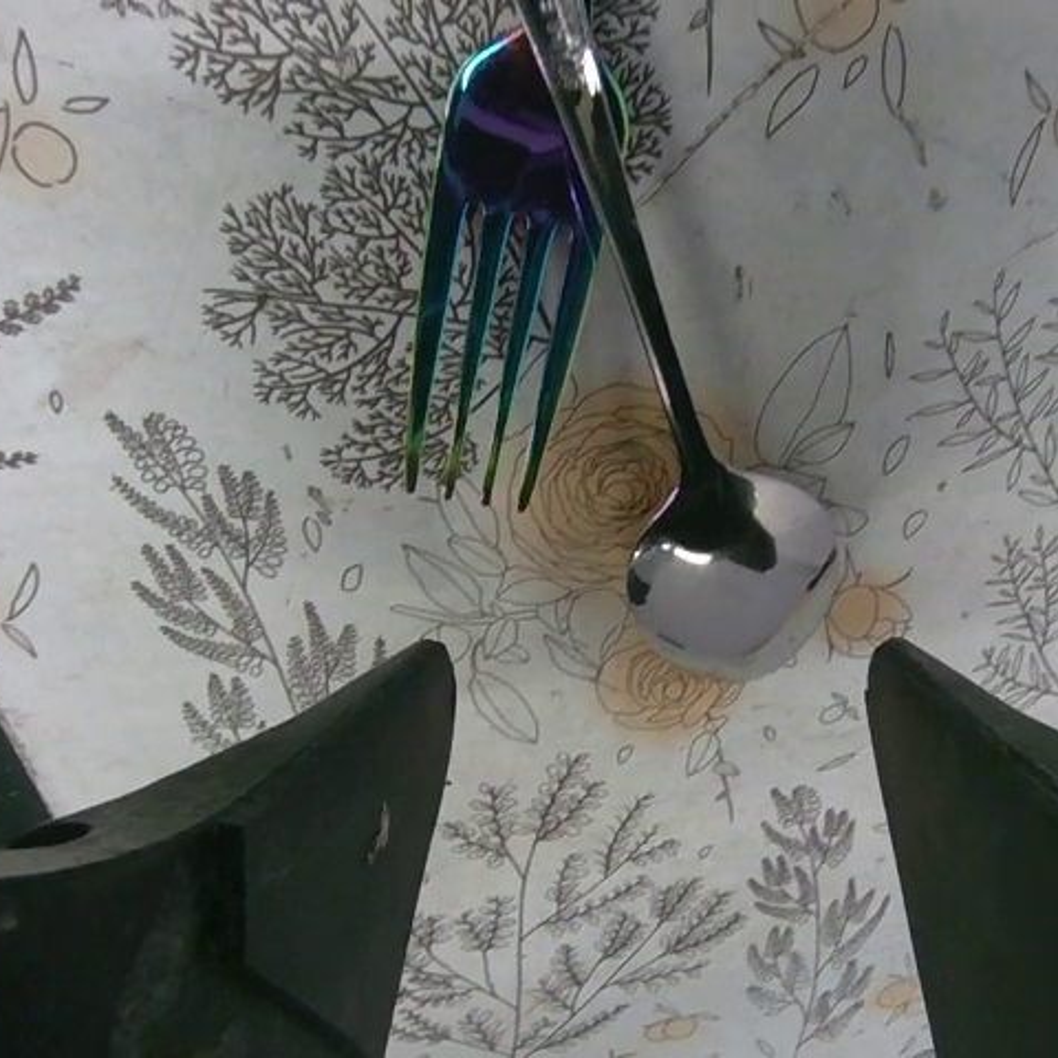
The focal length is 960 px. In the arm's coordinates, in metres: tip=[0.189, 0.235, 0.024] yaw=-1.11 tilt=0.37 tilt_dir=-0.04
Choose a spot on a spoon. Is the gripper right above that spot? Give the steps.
Spoon: at (735, 552)
Going straight down, the gripper lands at: (640, 593)
Offset right in the image ≈ 0.016 m
Offset up in the image ≈ 0.009 m
Image right, in the arm's axes = (cos(yaw), sin(yaw)) = (cos(-1.11), sin(-1.11)) = (0.445, -0.896)
Image up, in the arm's axes = (-sin(yaw), cos(yaw)) = (0.896, 0.445)
Move = offset right · image right + offset up · image up = 0.016 · (0.445, -0.896) + 0.009 · (0.896, 0.445) = (0.015, -0.010) m
New position = tip + move = (0.189, 0.235) + (0.015, -0.010) = (0.204, 0.225) m
Length of the move = √(0.015² + (-0.010)²) = 0.018 m
Lined up (within 0.02 m)? 0.018 < 0.02, so yes
